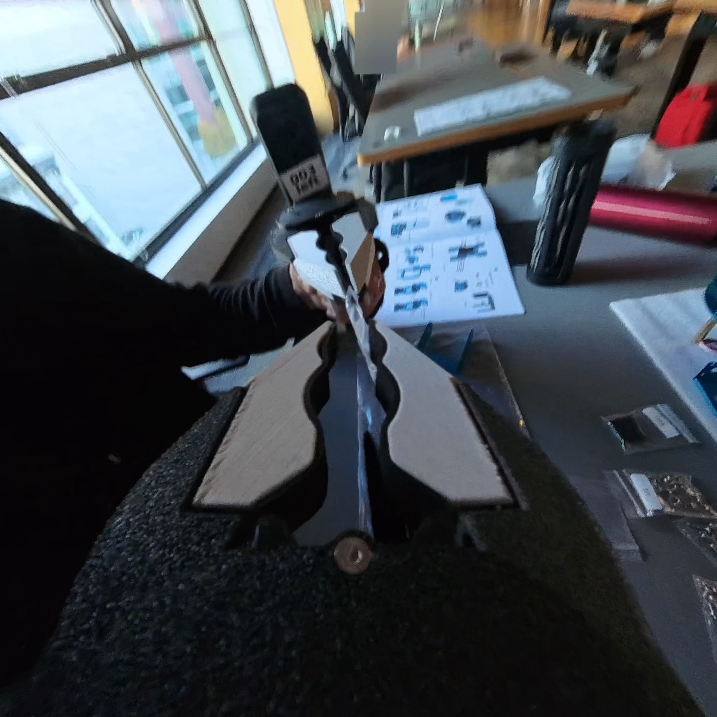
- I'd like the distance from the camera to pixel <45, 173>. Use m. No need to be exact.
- 1.5 meters.
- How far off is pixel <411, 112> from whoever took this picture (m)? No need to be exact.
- 1.2 meters.
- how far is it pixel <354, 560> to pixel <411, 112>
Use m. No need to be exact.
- 1.5 meters.
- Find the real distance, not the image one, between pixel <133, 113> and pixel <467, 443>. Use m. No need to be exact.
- 2.9 meters.
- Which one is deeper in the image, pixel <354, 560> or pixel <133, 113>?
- Pixel <133, 113>.
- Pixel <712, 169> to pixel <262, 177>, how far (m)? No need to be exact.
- 3.2 meters.
